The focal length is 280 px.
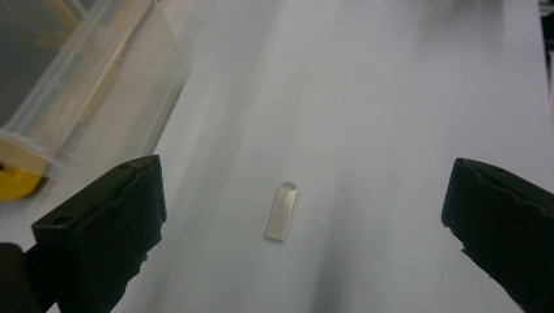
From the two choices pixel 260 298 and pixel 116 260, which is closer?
pixel 116 260

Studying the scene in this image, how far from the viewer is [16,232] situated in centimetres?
19.7

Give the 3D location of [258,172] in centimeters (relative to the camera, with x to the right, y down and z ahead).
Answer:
(-1.3, 1.1, 19.8)

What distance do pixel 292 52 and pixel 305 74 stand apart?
2.8cm

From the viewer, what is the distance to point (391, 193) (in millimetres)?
182

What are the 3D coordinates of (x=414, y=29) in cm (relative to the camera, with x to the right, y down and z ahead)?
(11.7, -10.9, 24.0)

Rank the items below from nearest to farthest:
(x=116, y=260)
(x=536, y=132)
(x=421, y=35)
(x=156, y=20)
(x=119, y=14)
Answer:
(x=116, y=260)
(x=119, y=14)
(x=536, y=132)
(x=421, y=35)
(x=156, y=20)

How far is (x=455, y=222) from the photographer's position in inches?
3.28

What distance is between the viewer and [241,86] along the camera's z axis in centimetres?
23.3

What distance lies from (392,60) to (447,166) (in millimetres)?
96

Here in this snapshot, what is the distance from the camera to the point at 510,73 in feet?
0.692

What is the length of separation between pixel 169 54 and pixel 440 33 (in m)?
0.237

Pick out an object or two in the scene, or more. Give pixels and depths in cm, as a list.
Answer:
- metal strip [282, 211]: 18.5 cm

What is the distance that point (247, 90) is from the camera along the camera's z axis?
0.230 meters

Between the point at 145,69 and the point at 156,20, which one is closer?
the point at 145,69

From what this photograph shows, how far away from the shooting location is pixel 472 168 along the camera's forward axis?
0.077m

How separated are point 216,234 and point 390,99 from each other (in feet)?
0.518

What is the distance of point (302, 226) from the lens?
18.0 cm
